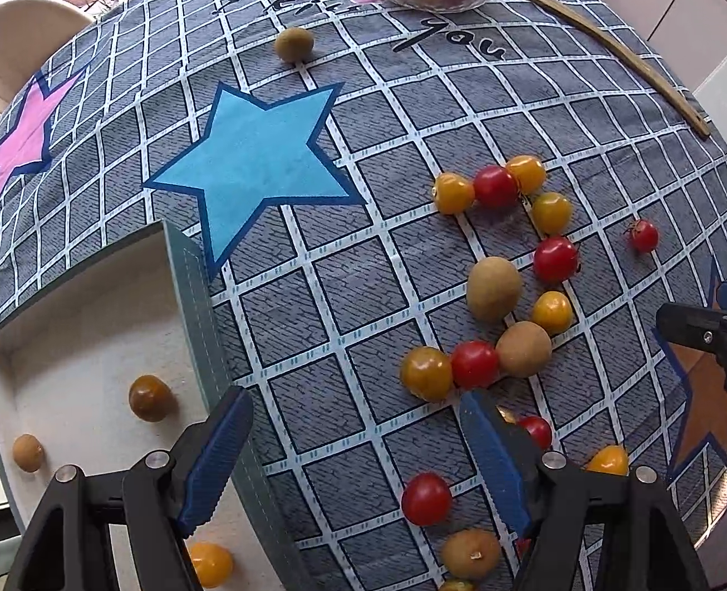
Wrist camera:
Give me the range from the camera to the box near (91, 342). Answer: 15.2 cm from the camera.
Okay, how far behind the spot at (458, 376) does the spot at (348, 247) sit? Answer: The gap is 2.6 cm.
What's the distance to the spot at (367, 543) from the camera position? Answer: Close to 13.1 cm.
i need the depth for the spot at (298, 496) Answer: Around 13.6 cm.
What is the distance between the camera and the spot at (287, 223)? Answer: It's about 16.1 cm away.
